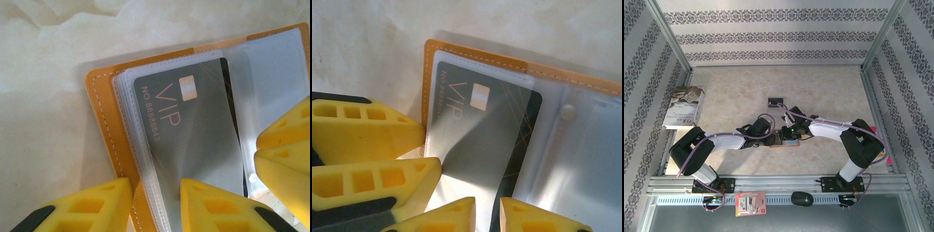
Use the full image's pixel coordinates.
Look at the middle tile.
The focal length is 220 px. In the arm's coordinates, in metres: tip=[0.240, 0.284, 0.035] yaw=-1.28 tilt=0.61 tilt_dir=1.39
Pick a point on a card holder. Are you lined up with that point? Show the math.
Card holder: pixel (493, 61)
Where the gripper would land if it went straight down: (503, 194)
Offset right in the picture ≈ -0.007 m
Offset up in the picture ≈ 0.063 m
Picture right, in the arm's axes = (cos(yaw), sin(yaw)) = (cos(-1.28), sin(-1.28)) = (0.287, -0.958)
Picture up, in the arm's axes = (-sin(yaw), cos(yaw)) = (0.958, 0.287)
Move = offset right * picture right + offset up * picture up = -0.007 * (0.287, -0.958) + 0.063 * (0.958, 0.287) = (0.058, 0.025) m
Target = tip + move = (0.240, 0.284) + (0.058, 0.025) = (0.298, 0.309) m
Distance to move = sqrt(0.058^2 + 0.025^2) = 0.063 m
Lined up (within 0.02 m)? 0.063 >= 0.02, so no
